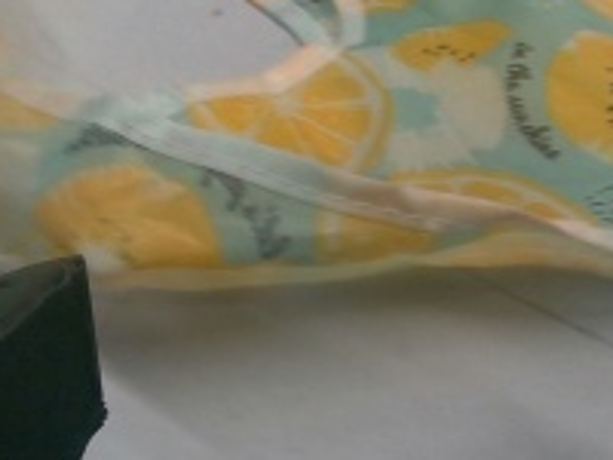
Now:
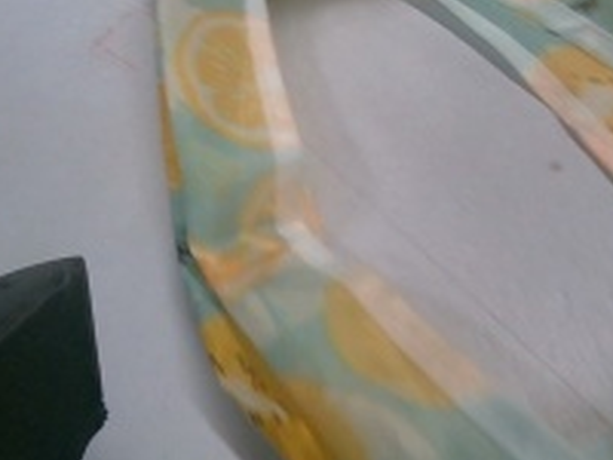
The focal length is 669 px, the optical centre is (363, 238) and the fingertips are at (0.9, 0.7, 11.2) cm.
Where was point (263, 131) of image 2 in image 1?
out of view
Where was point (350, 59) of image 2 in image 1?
out of view
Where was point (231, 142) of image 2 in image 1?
out of view
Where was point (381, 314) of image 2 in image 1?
[22, 95]
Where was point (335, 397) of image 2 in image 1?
out of view
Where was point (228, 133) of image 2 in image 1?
out of view
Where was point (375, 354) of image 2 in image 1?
[10, 116]
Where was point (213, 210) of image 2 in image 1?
out of view
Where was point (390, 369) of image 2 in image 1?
[18, 119]
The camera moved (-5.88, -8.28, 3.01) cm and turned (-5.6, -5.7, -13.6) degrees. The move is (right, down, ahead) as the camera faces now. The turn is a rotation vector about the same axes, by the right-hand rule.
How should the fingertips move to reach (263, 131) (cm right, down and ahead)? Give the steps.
Match in image 1: out of view, so can't triangulate
Depth by eye ≈ 16.5 cm
Right of the camera = (x - centre x) · depth / focal length = (263 - 363) · 16.5 / 669 = -2.5 cm
Down from the camera = (y - centre y) · depth / focal length = (131 - 238) · 16.5 / 669 = -2.6 cm
Offset = (right, down, depth) - fingertips = (-2.5, -2.6, 16.5) - (0.9, 0.7, 11.2) = (-3.4, -3.3, 5.3) cm
Between the fingers? no
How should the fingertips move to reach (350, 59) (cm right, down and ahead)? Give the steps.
Match in image 1: out of view, so can't triangulate
Depth by eye ≈ 20.9 cm
Right of the camera = (x - centre x) · depth / focal length = (350 - 363) · 20.9 / 669 = -0.4 cm
Down from the camera = (y - centre y) · depth / focal length = (59 - 238) · 20.9 / 669 = -5.6 cm
Offset = (right, down, depth) - fingertips = (-0.4, -5.6, 20.9) - (0.9, 0.7, 11.2) = (-1.3, -6.3, 9.7) cm
Between the fingers? no
